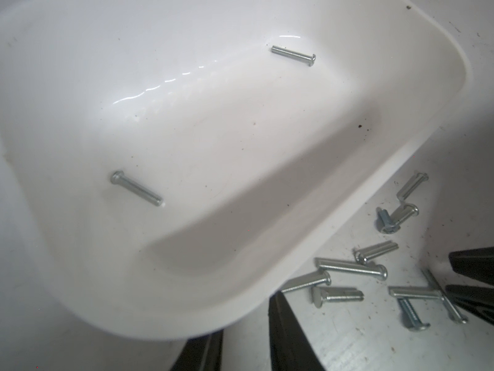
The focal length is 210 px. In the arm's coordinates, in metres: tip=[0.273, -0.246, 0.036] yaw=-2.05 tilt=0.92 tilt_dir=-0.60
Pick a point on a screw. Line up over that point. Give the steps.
Screw: pixel (281, 50)
Going straight down, the gripper lands at: (248, 299)
Gap right in the image ≈ 0.036 m
Gap up in the image ≈ 0.199 m
Image right, in the arm's axes = (cos(yaw), sin(yaw)) = (cos(-2.05), sin(-2.05)) = (-0.461, -0.887)
Image up, in the arm's axes = (-sin(yaw), cos(yaw)) = (0.887, -0.461)
Move = gap right * image right + gap up * image up = 0.036 * (-0.461, -0.887) + 0.199 * (0.887, -0.461) = (0.160, -0.124) m
New position = tip + move = (0.273, -0.246) + (0.160, -0.124) = (0.433, -0.370) m
Distance to move = sqrt(0.160^2 + (-0.124)^2) = 0.202 m
Lined up to begin with (within 0.02 m)? 0.202 >= 0.02, so no
